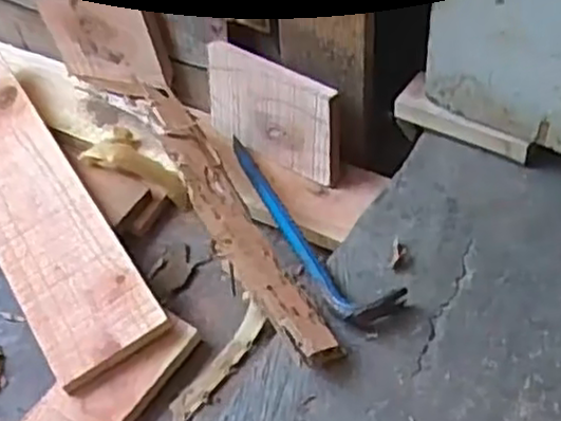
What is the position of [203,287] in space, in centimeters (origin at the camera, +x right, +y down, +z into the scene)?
(-8.4, 8.3, 82.0)

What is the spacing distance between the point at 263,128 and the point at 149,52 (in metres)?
0.182

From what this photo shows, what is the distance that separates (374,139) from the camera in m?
0.847

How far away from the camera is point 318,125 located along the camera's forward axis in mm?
801

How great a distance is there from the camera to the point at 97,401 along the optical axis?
71.8cm

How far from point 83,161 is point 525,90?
494 mm

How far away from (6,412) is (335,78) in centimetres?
48.4

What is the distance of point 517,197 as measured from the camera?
2.308 ft

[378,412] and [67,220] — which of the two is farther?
[67,220]

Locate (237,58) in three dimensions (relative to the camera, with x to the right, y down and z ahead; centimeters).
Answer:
(-4.8, -16.8, 83.7)

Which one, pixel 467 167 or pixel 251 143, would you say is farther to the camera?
pixel 251 143

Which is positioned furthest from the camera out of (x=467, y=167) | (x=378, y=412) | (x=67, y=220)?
(x=67, y=220)

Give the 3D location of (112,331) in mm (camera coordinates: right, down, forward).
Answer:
(-165, 119, 739)

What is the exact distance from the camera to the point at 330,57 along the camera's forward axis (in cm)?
82.8

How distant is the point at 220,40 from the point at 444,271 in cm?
37.3

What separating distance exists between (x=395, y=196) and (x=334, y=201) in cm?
11.9

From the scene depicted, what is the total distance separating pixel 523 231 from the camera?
0.681m

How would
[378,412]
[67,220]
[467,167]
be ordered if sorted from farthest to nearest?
[67,220], [467,167], [378,412]

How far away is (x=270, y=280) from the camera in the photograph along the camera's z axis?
0.641 meters

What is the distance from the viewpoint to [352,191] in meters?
0.841

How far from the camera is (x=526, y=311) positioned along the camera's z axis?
2.083 feet

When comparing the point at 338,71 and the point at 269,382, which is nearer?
the point at 269,382

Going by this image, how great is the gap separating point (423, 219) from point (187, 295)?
274 mm
